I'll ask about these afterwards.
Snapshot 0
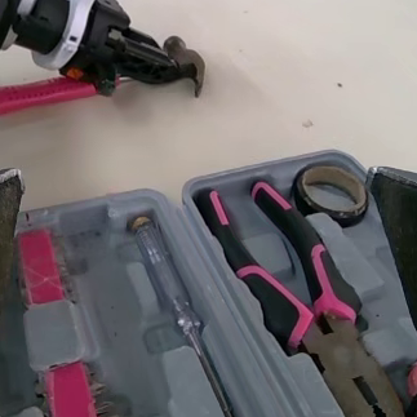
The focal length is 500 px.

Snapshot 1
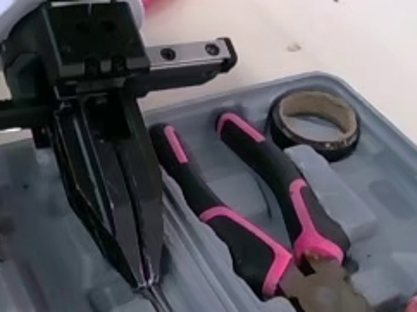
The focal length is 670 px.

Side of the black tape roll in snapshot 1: right.
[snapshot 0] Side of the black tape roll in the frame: right.
